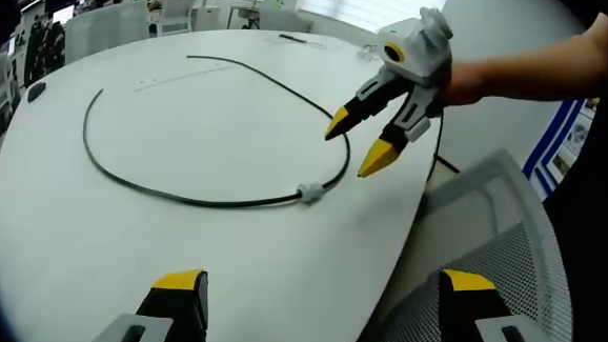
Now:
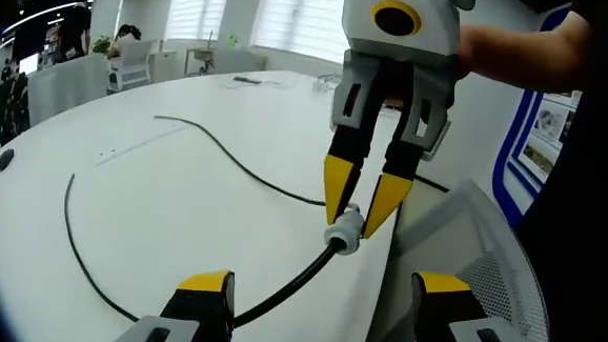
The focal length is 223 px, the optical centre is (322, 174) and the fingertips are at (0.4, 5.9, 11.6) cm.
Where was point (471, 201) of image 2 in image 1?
[506, 169]
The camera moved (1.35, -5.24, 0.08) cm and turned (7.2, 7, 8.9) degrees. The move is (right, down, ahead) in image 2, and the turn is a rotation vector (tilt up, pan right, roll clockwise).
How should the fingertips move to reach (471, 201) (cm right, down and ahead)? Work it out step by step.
In image 1: (506, 169)
Lens distortion: too large to triangulate
Estimated depth ~ 27.3 cm
Right of the camera ~ 22.0 cm
Down from the camera ~ 3.9 cm
From the fingertips = (right, down, depth) - fingertips = (22.0, 3.9, 27.3) - (0.4, 5.9, 11.6) = (21.6, -2.0, 15.7) cm
Between the fingers? no
